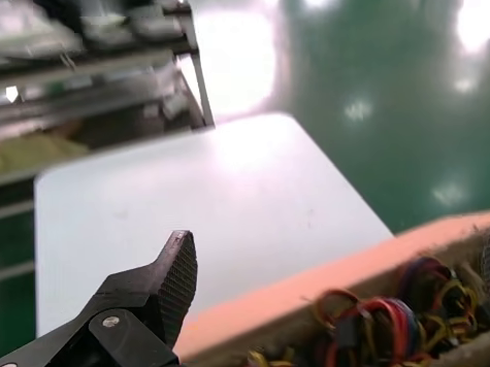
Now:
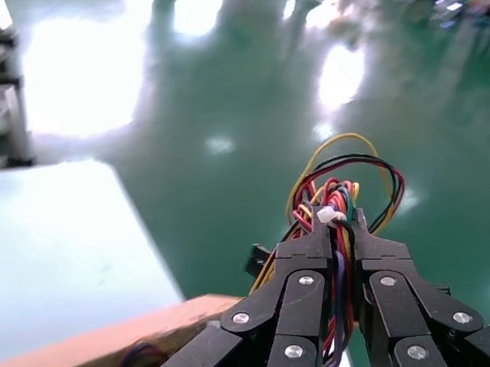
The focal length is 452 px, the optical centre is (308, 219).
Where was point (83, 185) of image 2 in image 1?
[272, 134]
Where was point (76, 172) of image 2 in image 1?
[261, 124]
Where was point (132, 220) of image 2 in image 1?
[326, 162]
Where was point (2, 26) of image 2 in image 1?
[180, 0]
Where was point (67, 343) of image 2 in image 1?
[331, 264]
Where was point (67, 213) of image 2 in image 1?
[264, 162]
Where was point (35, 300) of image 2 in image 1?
[253, 245]
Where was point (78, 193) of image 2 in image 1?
[270, 142]
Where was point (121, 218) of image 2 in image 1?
[315, 161]
